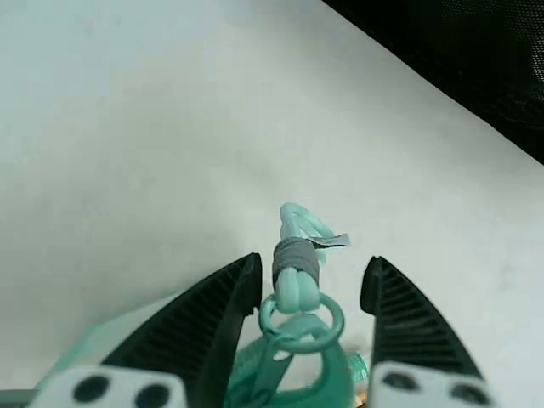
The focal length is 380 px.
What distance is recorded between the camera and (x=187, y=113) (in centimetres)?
34.4

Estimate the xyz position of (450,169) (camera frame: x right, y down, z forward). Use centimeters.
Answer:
(16.3, -3.3, 37.0)

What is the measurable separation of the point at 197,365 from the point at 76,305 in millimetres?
250

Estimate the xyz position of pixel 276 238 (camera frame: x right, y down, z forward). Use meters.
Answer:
(-0.004, 0.029, 0.328)

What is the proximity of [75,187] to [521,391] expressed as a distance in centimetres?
41.0

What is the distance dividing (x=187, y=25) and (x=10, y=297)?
0.277 metres

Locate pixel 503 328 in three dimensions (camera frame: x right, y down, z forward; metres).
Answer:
(0.195, 0.109, 0.337)

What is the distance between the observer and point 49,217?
11.91 inches

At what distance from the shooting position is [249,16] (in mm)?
381

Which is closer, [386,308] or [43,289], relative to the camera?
[386,308]

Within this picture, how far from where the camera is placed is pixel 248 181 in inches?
13.25

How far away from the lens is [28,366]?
27.3cm

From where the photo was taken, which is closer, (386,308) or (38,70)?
(386,308)

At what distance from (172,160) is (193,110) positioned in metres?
0.051

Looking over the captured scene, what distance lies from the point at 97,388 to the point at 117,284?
0.245 m

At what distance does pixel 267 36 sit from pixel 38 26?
207 mm

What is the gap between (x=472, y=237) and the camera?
35.5cm

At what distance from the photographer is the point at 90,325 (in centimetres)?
28.7

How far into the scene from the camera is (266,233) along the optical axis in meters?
0.327

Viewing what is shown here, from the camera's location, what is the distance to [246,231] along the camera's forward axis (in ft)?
1.066
